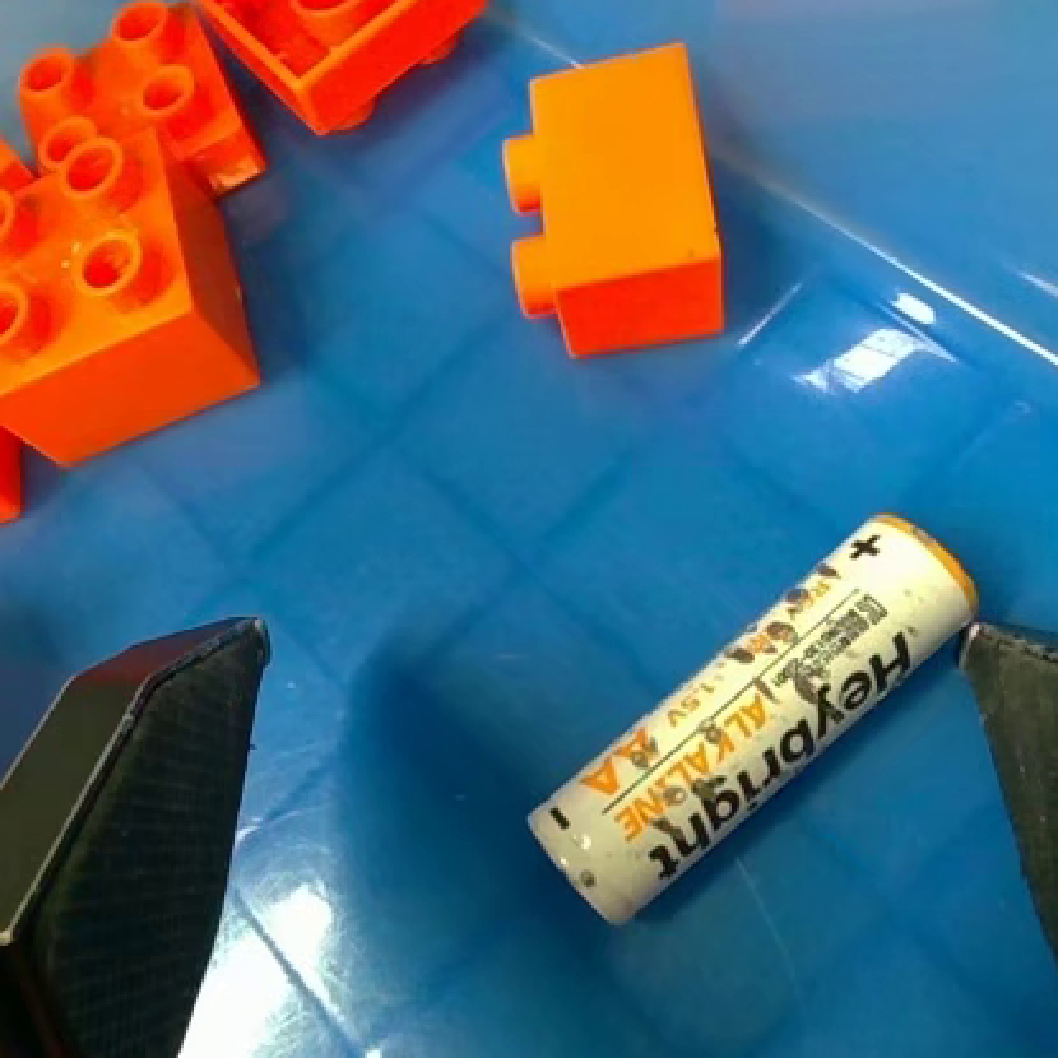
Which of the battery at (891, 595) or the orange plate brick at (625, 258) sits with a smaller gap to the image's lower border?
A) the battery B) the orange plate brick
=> A
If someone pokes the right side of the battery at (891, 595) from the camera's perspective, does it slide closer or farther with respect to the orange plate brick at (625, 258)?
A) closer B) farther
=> A
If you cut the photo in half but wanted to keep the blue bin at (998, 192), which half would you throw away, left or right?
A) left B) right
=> A
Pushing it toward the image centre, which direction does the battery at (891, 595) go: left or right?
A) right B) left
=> B
